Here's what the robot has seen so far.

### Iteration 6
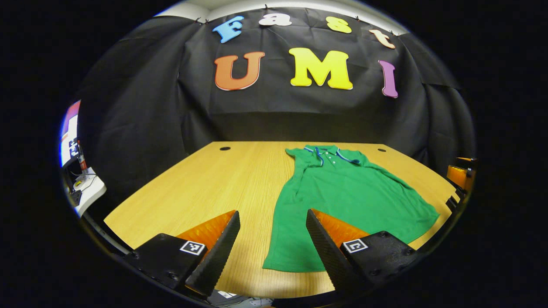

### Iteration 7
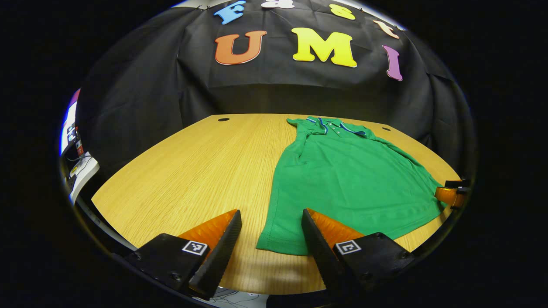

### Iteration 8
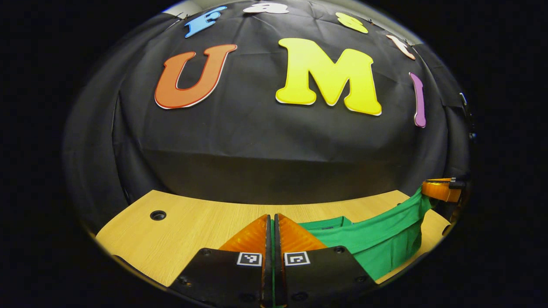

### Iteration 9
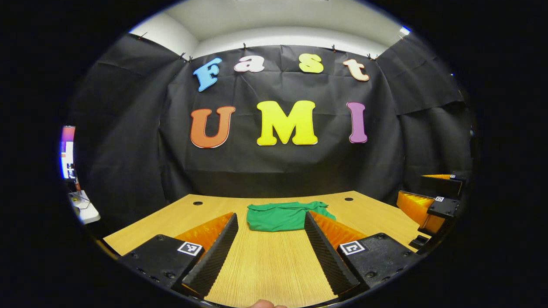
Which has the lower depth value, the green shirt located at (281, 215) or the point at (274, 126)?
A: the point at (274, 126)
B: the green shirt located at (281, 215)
B: the green shirt located at (281, 215)
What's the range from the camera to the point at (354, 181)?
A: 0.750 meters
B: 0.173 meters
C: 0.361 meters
A: 0.750 meters
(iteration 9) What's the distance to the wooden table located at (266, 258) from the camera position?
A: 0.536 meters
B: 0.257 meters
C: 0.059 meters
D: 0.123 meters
B: 0.257 meters
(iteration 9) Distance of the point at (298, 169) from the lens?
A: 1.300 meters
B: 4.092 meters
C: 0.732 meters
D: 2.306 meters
C: 0.732 meters
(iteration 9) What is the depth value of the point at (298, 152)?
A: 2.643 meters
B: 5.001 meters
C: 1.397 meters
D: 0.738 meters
D: 0.738 meters
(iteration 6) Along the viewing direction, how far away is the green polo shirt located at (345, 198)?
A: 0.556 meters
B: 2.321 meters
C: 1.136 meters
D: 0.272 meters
D: 0.272 meters
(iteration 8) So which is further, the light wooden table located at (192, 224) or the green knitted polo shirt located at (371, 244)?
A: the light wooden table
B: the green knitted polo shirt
A: the light wooden table
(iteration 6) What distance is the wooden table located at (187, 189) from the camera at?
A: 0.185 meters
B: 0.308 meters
B: 0.308 meters
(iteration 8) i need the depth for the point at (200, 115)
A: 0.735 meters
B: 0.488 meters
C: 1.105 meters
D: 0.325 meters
D: 0.325 meters
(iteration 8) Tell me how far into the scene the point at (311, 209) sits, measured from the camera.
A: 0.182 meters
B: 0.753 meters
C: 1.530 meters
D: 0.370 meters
D: 0.370 meters
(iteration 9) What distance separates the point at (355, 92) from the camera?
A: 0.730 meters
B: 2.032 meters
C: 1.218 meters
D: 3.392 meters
A: 0.730 meters
